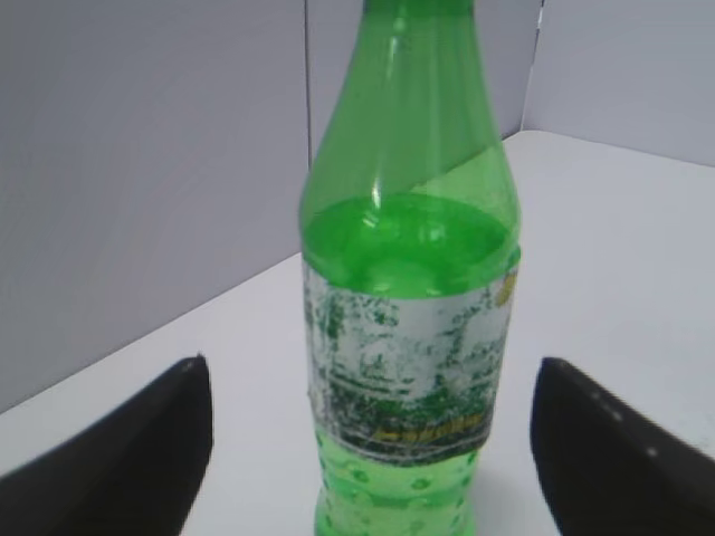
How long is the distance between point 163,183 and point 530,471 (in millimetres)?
274

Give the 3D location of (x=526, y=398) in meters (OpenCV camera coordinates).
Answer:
(0.098, 0.086, 0.327)

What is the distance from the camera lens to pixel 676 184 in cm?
64.6

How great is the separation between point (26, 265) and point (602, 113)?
2.269 feet

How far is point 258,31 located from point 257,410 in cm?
24.9

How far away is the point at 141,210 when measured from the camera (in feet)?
1.141

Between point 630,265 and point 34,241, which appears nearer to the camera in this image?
point 34,241

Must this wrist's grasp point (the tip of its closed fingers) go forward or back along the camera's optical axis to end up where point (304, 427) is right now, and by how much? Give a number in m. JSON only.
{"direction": "forward", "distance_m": 0.196}

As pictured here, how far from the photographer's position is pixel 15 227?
28.9 centimetres

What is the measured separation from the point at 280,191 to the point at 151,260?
0.125 metres

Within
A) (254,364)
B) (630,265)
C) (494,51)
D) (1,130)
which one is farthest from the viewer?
(494,51)

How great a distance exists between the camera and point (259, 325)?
39.5cm

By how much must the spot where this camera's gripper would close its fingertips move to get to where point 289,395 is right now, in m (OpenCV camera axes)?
(-0.046, 0.055, 0.217)

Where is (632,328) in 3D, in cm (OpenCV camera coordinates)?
(18.9, 5.3, 38.5)

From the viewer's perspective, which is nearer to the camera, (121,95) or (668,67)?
(121,95)

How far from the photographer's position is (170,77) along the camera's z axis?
1.088ft

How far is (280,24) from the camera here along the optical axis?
0.391 metres

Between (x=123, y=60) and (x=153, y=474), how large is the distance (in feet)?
0.900

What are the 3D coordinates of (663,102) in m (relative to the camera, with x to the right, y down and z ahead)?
(0.376, -0.188, 0.689)

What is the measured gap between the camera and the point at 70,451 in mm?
80

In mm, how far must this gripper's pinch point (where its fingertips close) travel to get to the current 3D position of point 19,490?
68

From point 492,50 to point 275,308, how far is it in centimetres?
42.1

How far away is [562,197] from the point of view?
1.920 ft

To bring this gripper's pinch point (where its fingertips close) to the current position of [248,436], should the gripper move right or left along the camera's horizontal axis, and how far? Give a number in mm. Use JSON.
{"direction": "left", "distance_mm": 65}

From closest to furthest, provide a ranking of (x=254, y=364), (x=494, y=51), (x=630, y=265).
(x=254, y=364) < (x=630, y=265) < (x=494, y=51)

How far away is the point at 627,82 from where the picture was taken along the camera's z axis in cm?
70.3

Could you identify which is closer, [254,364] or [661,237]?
[254,364]
